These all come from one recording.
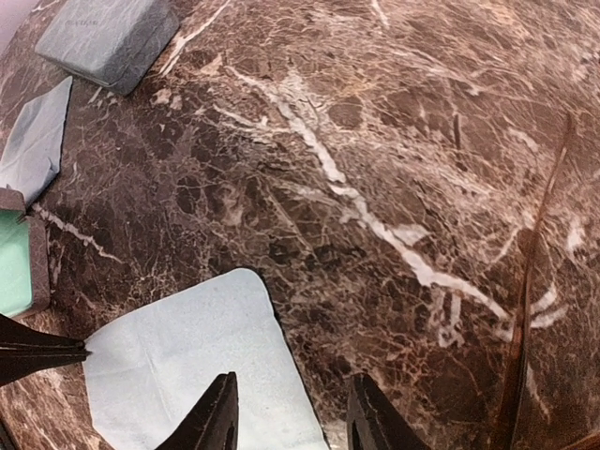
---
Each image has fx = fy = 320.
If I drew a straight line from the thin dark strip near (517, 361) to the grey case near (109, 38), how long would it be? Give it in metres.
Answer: 0.268
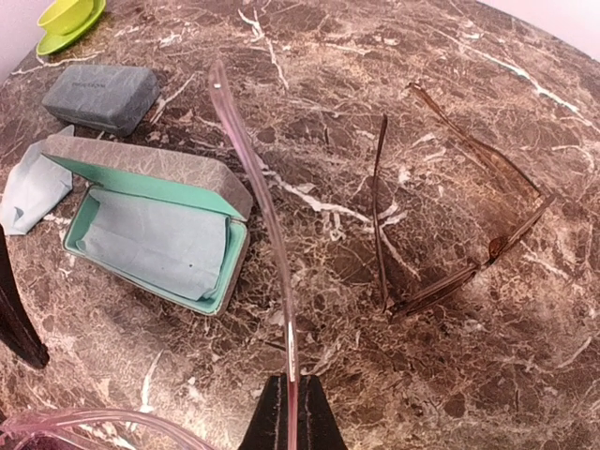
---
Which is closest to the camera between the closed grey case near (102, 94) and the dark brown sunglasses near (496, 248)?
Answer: dark brown sunglasses
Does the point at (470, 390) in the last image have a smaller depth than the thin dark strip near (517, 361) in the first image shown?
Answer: No
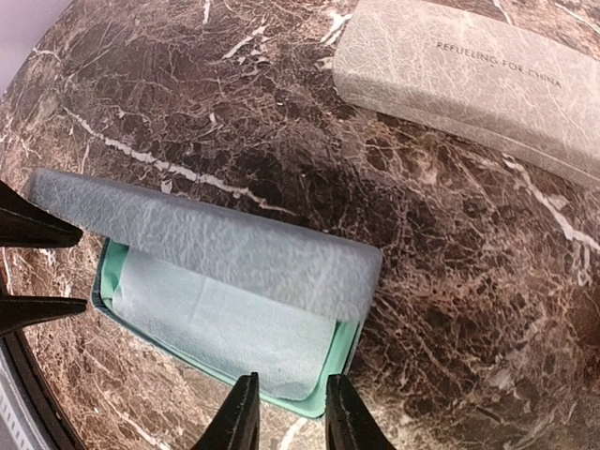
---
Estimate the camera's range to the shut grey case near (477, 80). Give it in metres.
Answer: 0.121
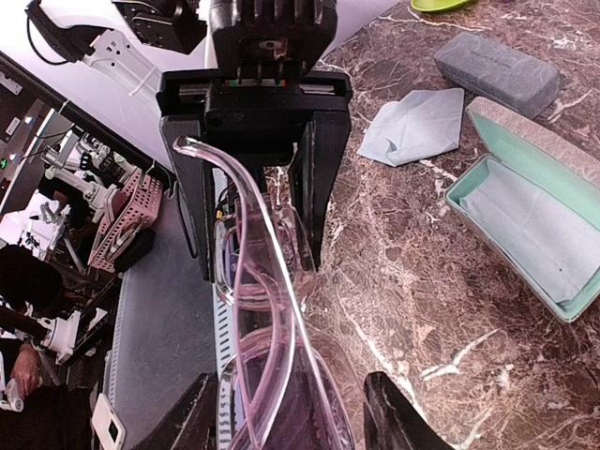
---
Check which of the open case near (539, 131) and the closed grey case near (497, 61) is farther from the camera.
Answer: closed grey case
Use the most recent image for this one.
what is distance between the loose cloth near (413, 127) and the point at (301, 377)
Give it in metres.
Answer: 0.343
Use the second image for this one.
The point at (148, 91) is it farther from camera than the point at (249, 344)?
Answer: Yes
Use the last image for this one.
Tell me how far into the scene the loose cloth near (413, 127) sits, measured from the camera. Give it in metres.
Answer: 0.356
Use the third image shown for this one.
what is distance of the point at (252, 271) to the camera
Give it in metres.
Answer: 0.080
